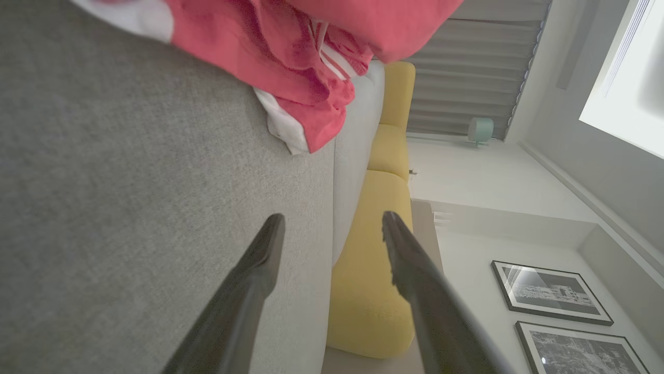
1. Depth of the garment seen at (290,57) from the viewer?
128mm from the camera.
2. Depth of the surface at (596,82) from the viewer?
2237mm from the camera.
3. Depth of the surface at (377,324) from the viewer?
875mm from the camera.
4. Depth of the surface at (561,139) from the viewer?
2731mm from the camera.
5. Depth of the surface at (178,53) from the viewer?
96mm from the camera.
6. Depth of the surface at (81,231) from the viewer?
76mm from the camera.
